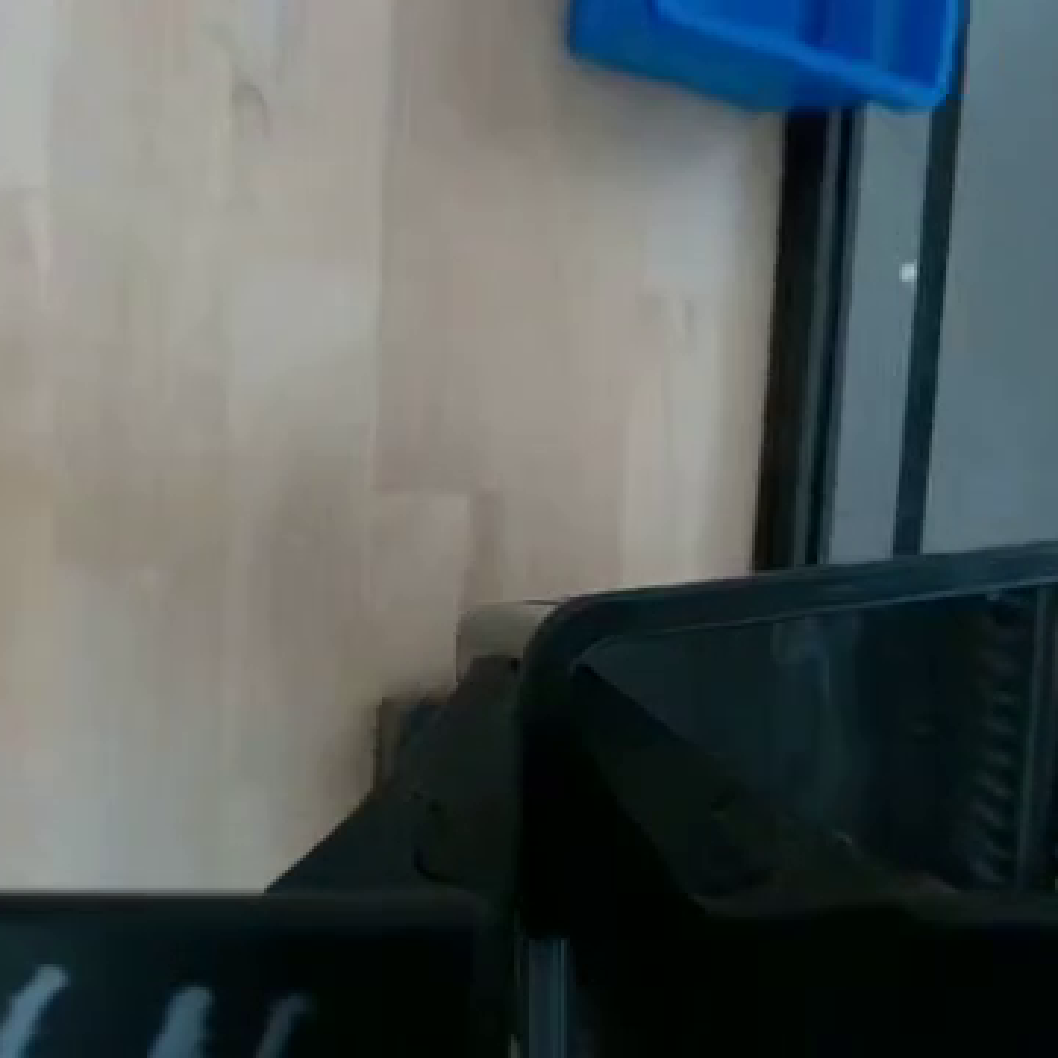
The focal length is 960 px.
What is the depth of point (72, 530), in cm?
25.8
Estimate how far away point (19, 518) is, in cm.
25.2
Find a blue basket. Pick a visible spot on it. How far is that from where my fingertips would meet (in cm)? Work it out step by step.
Where the fingertips would meet: at (524, 696), depth: about 10.9 cm
Blue basket: at (765, 54), depth: about 26.1 cm
Forward = object depth - fingertip depth = 26.1 - 10.9 = 15.2 cm
Right of the fingertips: about 8.1 cm
Down from the fingertips: about -15.1 cm
Straight-line distance = sqrt(forward^2 + right^2 + down^2) = sqrt(15.2^2 + 8.1^2 + (-15.1)^2) = 22.9 cm
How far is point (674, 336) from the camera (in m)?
0.336
